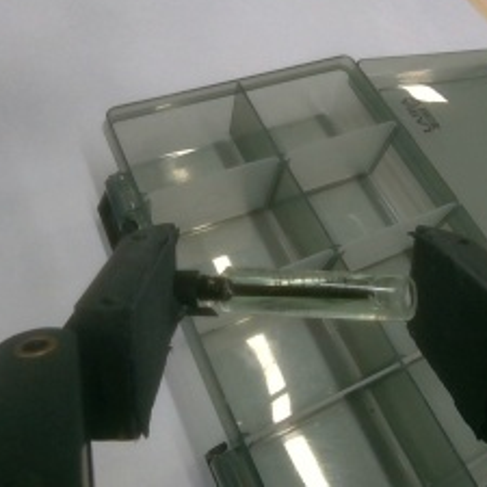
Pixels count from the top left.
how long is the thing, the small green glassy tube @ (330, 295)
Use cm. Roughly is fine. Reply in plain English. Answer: The estimate for the length of the small green glassy tube @ (330, 295) is 4 cm.
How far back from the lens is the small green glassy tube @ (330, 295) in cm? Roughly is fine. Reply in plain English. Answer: Along the camera's viewing axis, the small green glassy tube @ (330, 295) is 8 cm out.
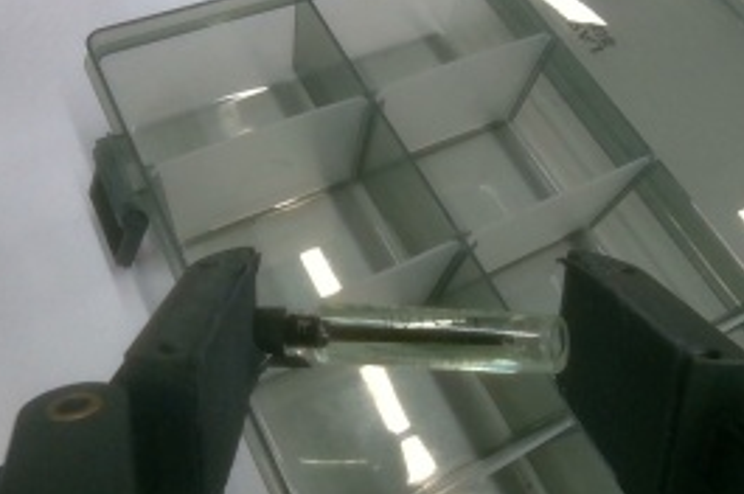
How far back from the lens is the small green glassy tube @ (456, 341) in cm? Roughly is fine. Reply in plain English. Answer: Along the camera's viewing axis, the small green glassy tube @ (456, 341) is 8 cm out.
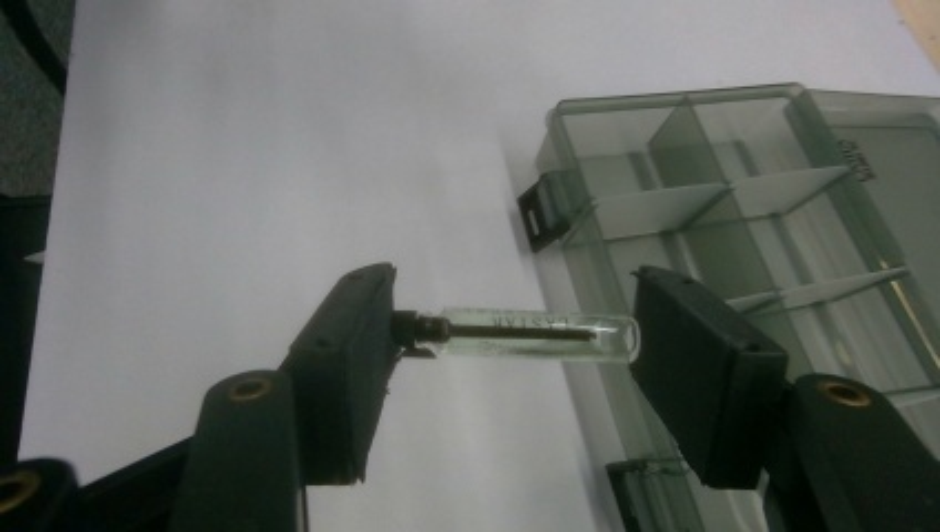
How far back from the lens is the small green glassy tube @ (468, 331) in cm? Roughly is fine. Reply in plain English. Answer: Along the camera's viewing axis, the small green glassy tube @ (468, 331) is 9 cm out.
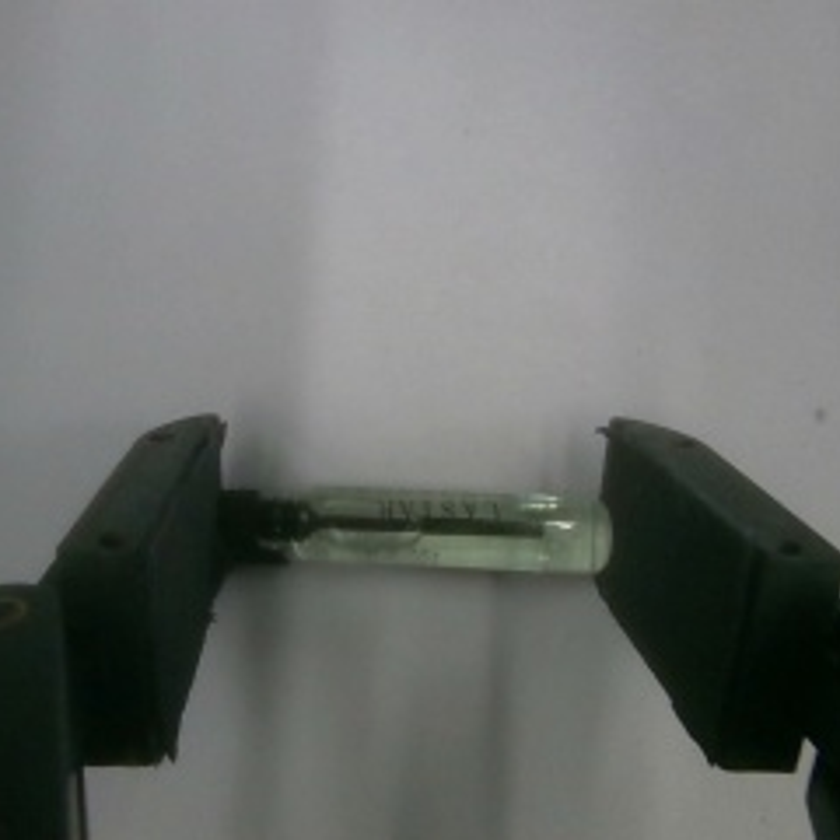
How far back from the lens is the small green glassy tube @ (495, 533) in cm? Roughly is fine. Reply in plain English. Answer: Along the camera's viewing axis, the small green glassy tube @ (495, 533) is 9 cm out.
